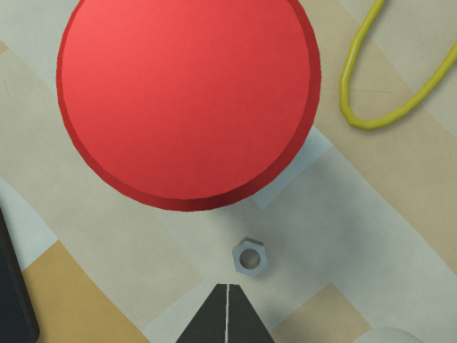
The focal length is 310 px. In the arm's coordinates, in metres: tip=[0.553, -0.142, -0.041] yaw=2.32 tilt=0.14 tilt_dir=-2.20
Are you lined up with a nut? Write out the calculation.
Nut: pixel (249, 267)
Spot straight below the gripper: (230, 268)
Error right in the image ≈ 0.012 m
Error up in the image ≈ 0.004 m
Image right, in the arm's axes = (cos(yaw), sin(yaw)) = (cos(2.32), sin(2.32)) = (-0.681, 0.732)
Image up, in the arm's axes = (-sin(yaw), cos(yaw)) = (-0.732, -0.681)
Move = error right × image right + error up × image up = 0.012 × (-0.681, 0.732) + 0.004 × (-0.732, -0.681) = (-0.011, 0.006) m
Target = tip + move = (0.553, -0.142) + (-0.011, 0.006) = (0.542, -0.136) m
Length of the move = √((-0.011)² + 0.006²) = 0.013 m
Lined up (within 0.02 m)? 0.013 < 0.02, so yes
